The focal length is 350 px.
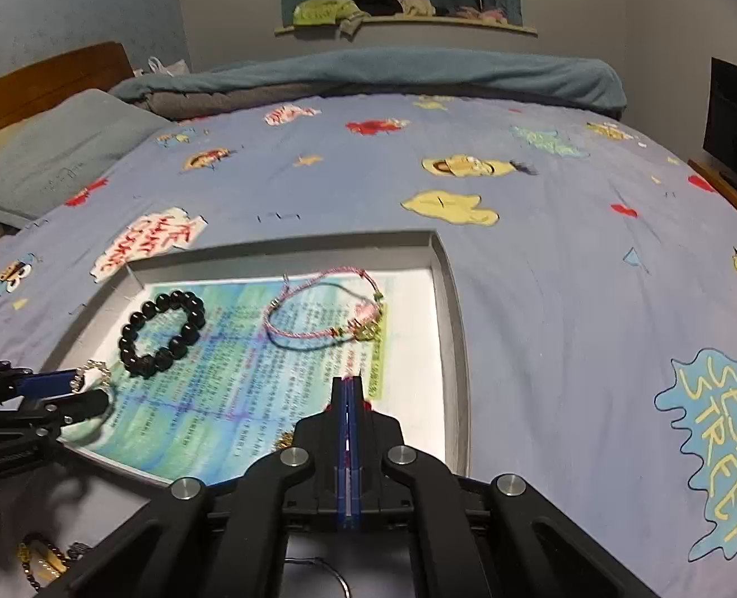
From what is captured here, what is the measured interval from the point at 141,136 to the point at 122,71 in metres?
0.843

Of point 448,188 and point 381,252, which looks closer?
point 381,252

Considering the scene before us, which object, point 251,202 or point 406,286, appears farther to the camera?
point 251,202

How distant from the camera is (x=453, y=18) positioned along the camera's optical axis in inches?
59.51

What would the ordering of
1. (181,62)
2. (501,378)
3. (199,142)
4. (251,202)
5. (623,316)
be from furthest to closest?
(181,62) → (199,142) → (251,202) → (623,316) → (501,378)

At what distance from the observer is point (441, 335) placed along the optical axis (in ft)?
0.672

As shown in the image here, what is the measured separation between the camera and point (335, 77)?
89.5cm

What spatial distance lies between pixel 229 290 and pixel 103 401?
138mm

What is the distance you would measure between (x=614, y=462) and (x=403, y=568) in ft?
0.393

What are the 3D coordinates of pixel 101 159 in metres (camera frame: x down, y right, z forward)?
(-0.385, -0.707, 0.661)

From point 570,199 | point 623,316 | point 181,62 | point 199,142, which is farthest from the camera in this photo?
point 181,62

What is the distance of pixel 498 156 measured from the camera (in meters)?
0.462

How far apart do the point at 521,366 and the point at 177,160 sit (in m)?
0.735

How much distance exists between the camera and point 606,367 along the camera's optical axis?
17.7cm

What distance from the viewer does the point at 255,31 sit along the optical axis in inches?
63.34

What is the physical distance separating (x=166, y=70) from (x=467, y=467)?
2172 mm

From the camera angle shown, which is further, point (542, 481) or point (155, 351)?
point (155, 351)

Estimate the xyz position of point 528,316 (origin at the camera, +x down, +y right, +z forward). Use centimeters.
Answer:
(1.1, 10.9, 21.7)

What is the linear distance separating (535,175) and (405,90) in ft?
2.246

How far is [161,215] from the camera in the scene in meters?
0.407

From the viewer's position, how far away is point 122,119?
0.806 metres

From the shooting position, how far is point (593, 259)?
10.17 inches

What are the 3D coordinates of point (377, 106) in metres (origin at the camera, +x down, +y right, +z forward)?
(-0.489, 0.031, 0.777)
